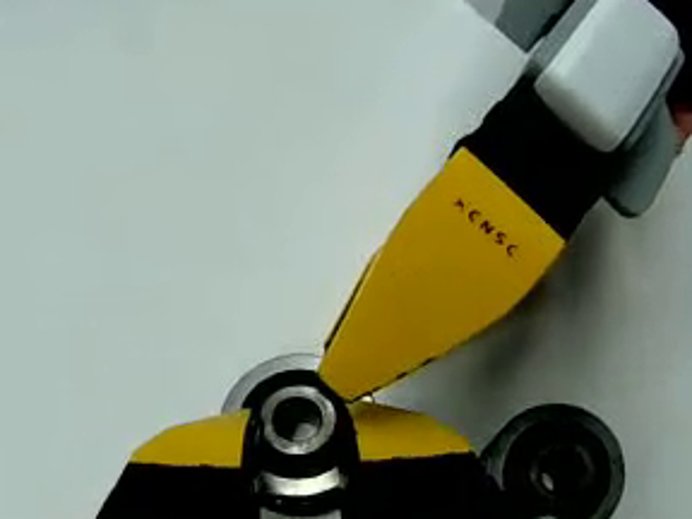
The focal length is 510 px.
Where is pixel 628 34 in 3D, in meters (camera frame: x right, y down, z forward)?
(0.058, -0.042, 0.084)

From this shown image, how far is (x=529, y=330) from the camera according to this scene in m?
0.168

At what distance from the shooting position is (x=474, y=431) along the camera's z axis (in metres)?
0.147

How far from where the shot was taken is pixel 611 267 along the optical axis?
0.598ft

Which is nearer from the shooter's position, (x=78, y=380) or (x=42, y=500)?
(x=42, y=500)

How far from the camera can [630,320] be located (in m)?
0.168

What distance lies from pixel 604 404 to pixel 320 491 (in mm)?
96

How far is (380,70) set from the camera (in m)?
0.262

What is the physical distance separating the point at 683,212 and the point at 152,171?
0.807 ft

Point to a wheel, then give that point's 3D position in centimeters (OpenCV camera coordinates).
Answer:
(299, 426), at (-1.2, 4.5, 13.1)

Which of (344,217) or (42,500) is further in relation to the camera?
(344,217)

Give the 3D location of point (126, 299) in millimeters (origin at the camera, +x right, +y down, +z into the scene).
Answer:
(-79, 16, 174)

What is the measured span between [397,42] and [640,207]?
0.695 feet

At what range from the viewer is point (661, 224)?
194 mm

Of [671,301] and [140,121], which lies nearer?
[671,301]

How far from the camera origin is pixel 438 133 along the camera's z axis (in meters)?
0.229

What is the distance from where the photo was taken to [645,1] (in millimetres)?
81

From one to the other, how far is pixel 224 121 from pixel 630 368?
207 millimetres
